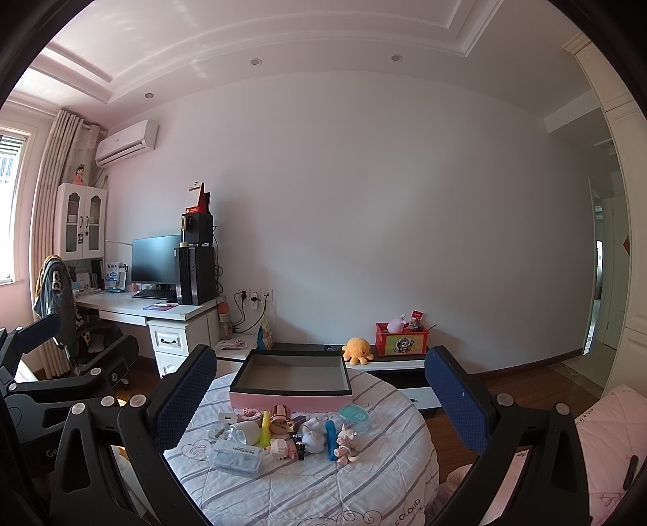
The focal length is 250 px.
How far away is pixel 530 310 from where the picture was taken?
1.622 metres

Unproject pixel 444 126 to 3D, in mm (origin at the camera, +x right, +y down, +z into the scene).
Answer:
(1017, -1220, 1552)

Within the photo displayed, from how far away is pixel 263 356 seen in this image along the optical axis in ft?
2.403

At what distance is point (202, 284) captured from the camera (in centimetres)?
150.0

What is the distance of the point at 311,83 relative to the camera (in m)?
1.583

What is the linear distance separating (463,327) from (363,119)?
5.819ft

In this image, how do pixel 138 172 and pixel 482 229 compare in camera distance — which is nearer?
pixel 482 229

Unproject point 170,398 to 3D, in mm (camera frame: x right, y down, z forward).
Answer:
(-54, 44, 72)

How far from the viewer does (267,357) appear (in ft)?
2.405

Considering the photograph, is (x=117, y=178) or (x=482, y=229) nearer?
(x=482, y=229)

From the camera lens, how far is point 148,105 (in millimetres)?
1603

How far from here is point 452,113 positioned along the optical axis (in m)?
1.529

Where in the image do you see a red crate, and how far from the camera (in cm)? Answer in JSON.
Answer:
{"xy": [400, 340], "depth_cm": 149.9}

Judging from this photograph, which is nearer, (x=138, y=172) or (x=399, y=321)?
(x=399, y=321)

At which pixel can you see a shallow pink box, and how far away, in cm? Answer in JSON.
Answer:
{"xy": [289, 382], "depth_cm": 63.8}

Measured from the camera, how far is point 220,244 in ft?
5.675

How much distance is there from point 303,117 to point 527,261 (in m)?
2.209

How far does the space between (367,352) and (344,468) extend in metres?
1.155

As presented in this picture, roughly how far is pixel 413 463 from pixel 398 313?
56.50 inches
